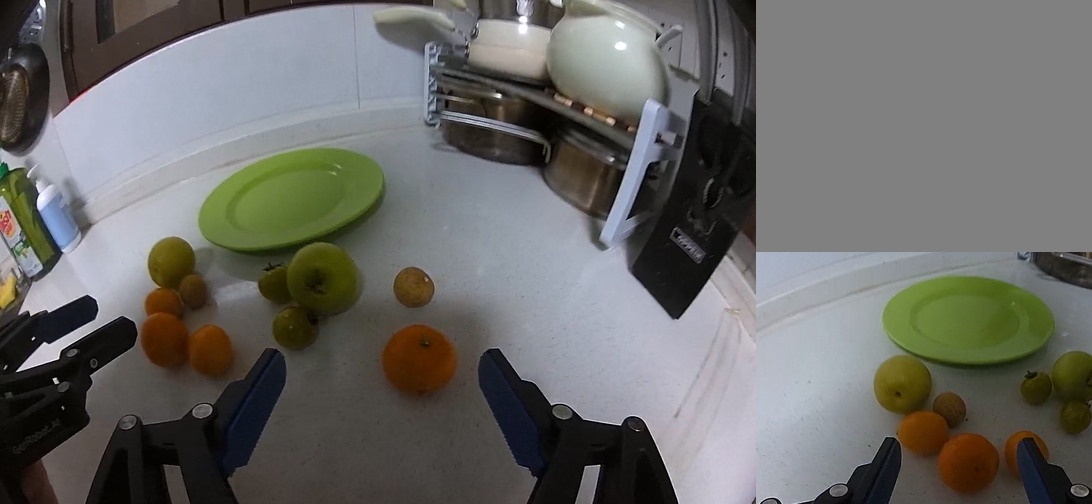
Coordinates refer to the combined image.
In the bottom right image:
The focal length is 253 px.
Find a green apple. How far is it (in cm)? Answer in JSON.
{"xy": [1076, 375], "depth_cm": 20.1}
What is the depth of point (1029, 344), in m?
0.27
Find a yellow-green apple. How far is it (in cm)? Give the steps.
Location: (902, 383)
Opposite edges: (893, 412), (912, 355)
Size in the image = √((912 - 893)² + (412 - 355)²) = 60 px
Physical size ≈ 5.0 cm
Depth = focal length × physical size / size in the image = 253 × 5.0 / 60 = 21.1 cm
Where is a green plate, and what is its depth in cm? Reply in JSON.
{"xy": [967, 319], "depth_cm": 32.4}
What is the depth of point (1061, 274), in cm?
45.1
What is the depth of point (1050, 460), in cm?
18.5
